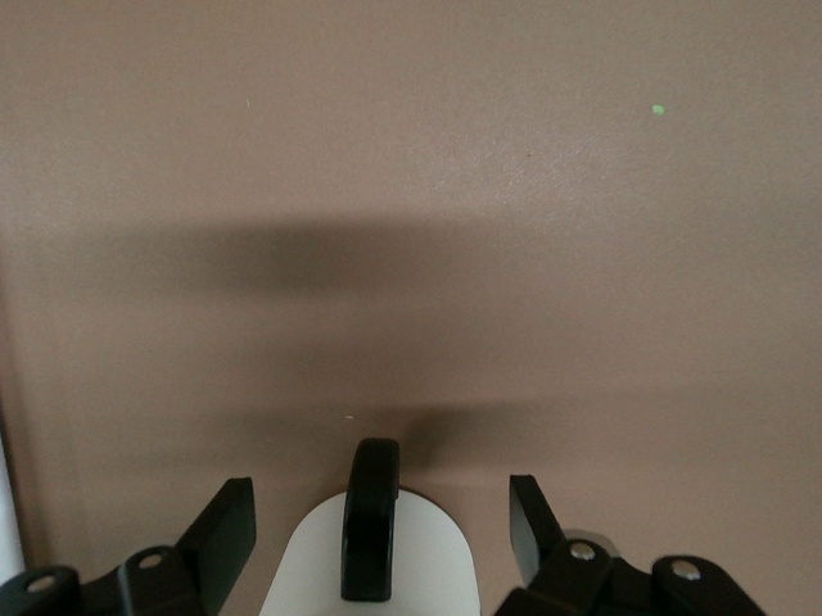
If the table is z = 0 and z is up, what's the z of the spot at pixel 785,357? Approx. 0.0 cm.
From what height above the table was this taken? Approx. 19.9 cm.
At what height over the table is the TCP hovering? Approx. 5.0 cm.
